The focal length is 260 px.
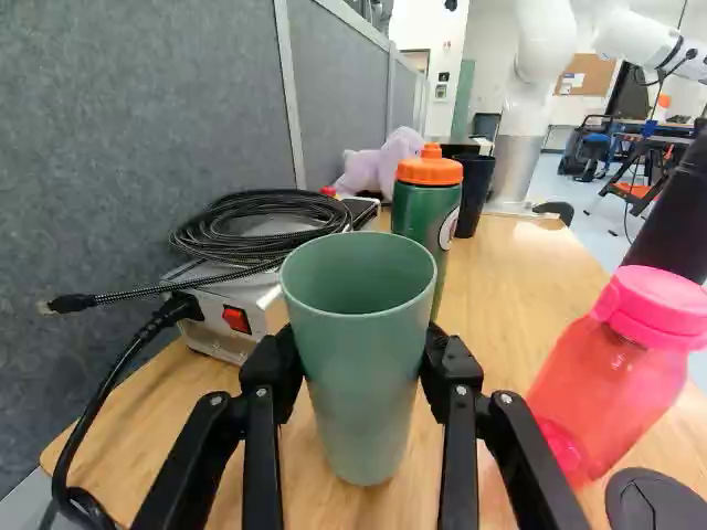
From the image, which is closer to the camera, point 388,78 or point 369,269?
point 369,269

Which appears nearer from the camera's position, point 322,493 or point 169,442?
point 322,493

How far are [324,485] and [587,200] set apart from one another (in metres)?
4.26

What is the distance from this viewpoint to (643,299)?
0.13 m

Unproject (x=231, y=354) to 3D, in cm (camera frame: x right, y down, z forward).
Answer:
(-14.2, 8.5, 28.3)

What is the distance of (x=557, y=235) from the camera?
60.7cm

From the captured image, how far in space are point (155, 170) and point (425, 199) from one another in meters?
0.32

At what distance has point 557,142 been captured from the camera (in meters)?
5.76

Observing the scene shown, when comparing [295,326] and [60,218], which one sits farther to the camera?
[60,218]

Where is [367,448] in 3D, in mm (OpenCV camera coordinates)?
(2, 99, 151)

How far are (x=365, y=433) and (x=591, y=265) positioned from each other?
1.853 ft

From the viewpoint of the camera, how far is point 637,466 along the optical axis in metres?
0.20

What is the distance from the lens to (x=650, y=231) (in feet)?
0.90

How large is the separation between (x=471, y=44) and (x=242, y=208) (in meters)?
6.71

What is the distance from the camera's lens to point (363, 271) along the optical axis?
0.522ft

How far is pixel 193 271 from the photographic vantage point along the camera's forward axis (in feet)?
0.89

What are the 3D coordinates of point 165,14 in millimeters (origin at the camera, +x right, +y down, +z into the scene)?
(-229, -301, 291)

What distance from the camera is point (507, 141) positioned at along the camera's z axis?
70.8 centimetres

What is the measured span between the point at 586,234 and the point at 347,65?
263.0cm

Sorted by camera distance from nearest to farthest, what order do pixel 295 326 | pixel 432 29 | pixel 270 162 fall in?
pixel 295 326
pixel 270 162
pixel 432 29

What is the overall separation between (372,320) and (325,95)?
2.394 feet

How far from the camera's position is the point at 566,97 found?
536.3 cm

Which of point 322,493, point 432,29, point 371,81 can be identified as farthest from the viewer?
point 432,29
